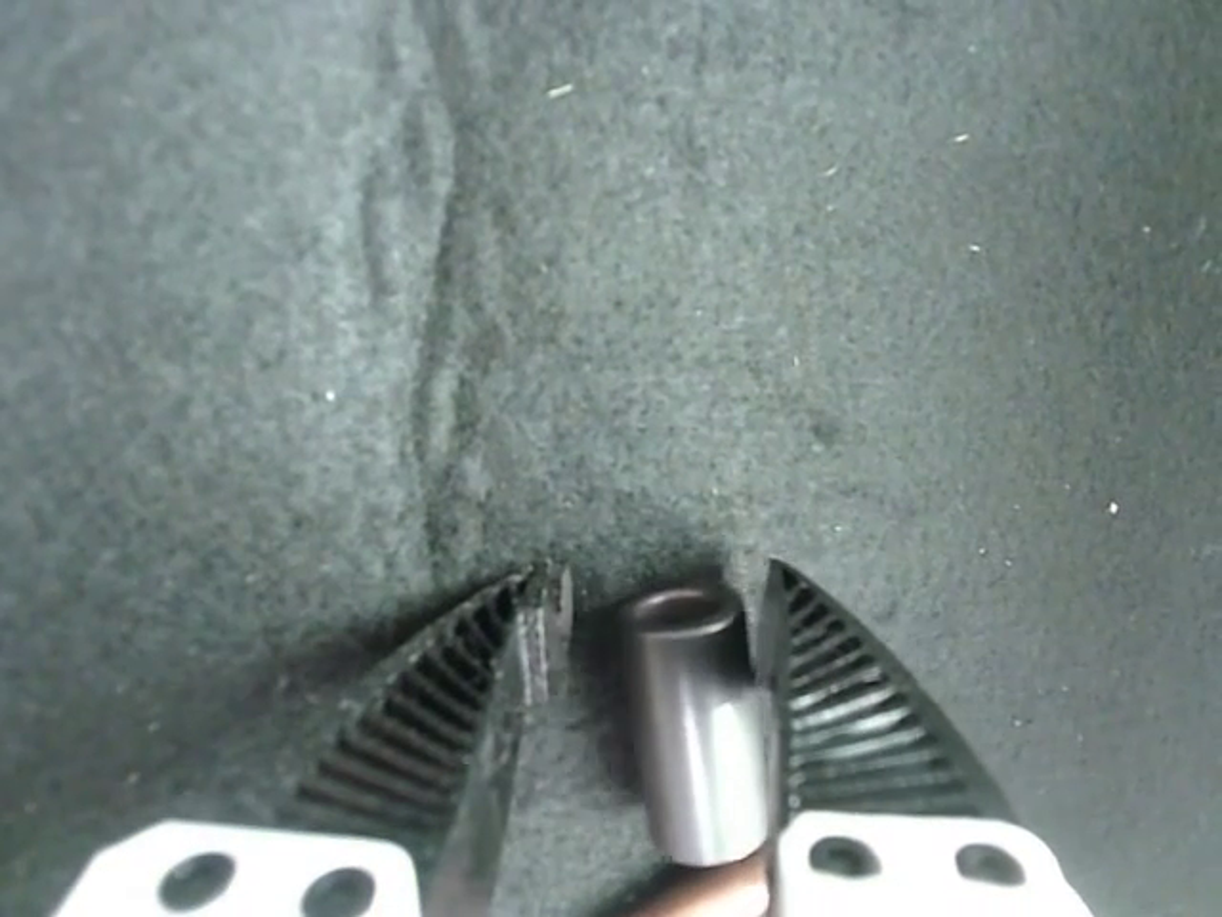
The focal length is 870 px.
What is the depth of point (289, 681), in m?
0.122
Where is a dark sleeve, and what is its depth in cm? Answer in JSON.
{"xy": [686, 734], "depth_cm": 12.9}
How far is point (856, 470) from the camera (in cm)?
15.6
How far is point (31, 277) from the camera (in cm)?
10.0
